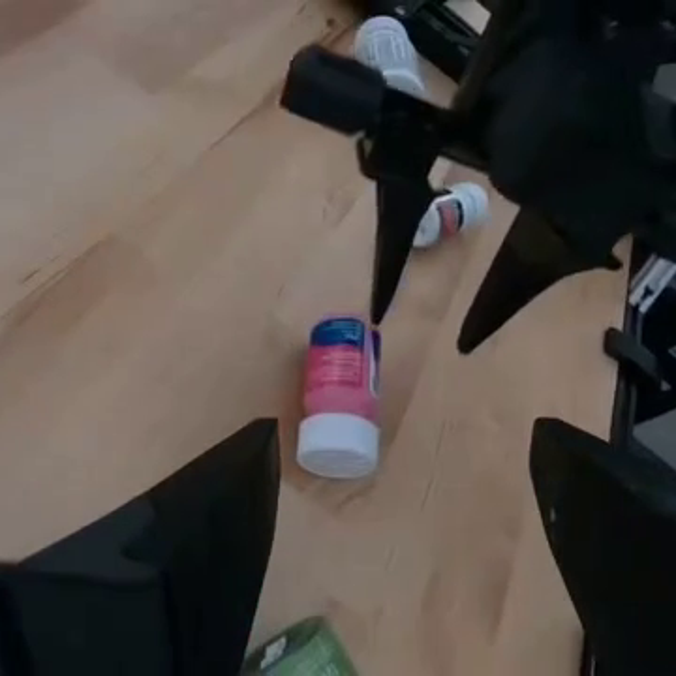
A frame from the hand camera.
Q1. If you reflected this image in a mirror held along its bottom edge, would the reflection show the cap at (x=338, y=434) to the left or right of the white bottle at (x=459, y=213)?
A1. left

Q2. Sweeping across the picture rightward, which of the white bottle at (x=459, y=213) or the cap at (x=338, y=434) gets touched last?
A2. the white bottle

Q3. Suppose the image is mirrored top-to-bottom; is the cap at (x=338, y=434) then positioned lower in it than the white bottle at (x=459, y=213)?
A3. no

